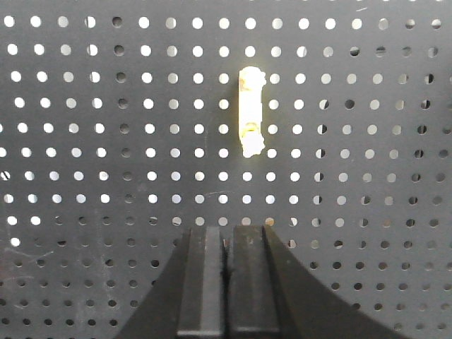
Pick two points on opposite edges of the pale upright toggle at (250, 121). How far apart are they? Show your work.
Physical size ≈ 5.4 cm
Endpoints: (250, 156), (252, 66)
Size in pixels = √((252 − 250)² + (156 − 66)²) = 90 px
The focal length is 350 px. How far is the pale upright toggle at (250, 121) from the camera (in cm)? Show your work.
Distance from the camera = focal length × physical size / size in pixels = 350 × 5.4 / 90 = 21.0 cm
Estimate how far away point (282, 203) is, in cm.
23.7
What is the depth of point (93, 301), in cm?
25.4
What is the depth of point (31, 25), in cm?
21.3
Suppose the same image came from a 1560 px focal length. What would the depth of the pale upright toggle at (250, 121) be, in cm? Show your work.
Distance from the camera = focal length × physical size / size in pixels = 1560 × 5.4 / 90 = 93.6 cm
